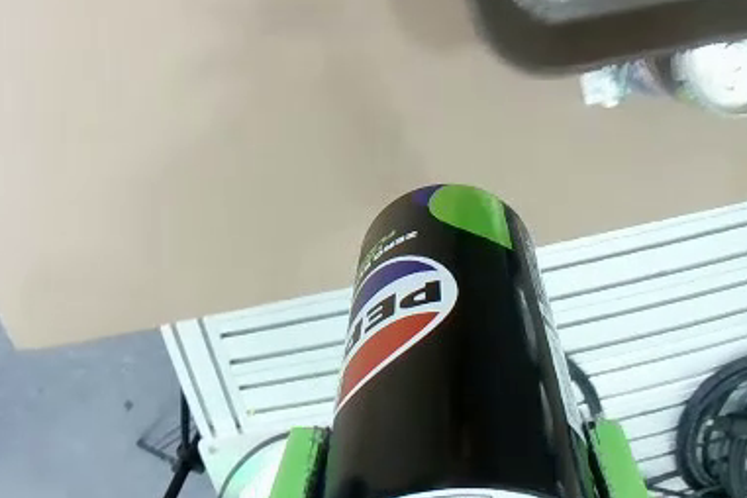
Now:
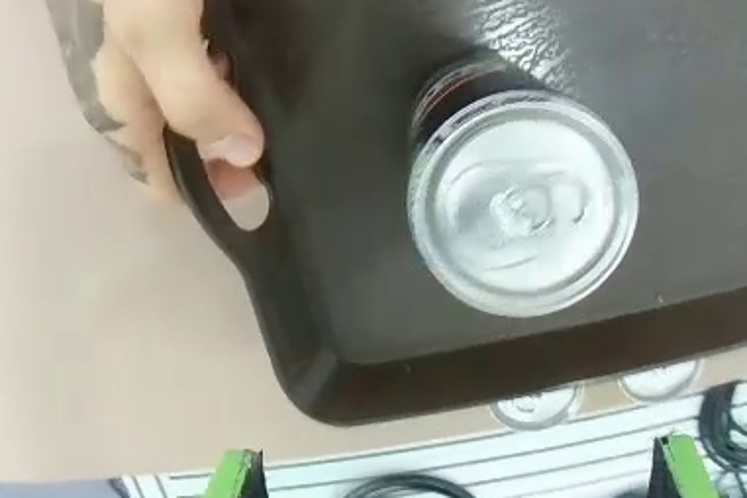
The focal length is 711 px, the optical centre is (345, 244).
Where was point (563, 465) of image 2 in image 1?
[675, 325]
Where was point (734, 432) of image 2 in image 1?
out of view
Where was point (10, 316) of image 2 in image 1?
[63, 119]
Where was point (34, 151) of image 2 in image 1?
out of view
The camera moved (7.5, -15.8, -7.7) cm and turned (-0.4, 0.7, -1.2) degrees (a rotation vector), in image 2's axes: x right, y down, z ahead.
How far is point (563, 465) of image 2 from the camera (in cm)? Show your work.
Match in image 1: (675, 325)
Lens distortion: too large to triangulate
Depth by eye ≈ 72.0 cm
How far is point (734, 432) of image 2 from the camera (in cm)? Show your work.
Match in image 1: out of view, so can't triangulate
Depth by eye ≈ 68.1 cm
